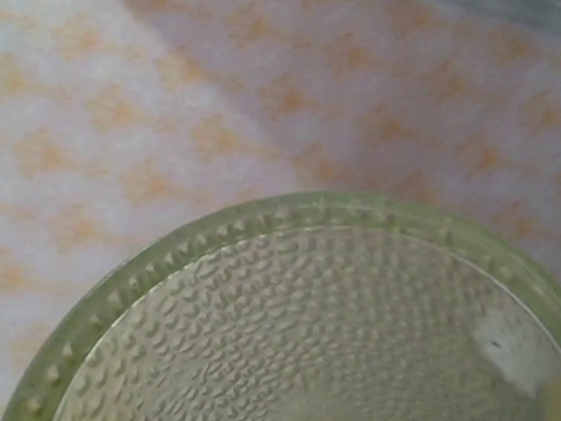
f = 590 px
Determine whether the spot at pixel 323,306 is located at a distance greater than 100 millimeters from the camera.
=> No
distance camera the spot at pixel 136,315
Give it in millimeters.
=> 65 millimeters
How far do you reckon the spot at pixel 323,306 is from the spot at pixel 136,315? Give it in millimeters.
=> 21 millimeters
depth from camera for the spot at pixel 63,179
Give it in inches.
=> 27.5 inches
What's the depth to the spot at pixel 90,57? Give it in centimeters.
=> 71.1 centimeters
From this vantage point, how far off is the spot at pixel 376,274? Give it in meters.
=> 0.068 meters
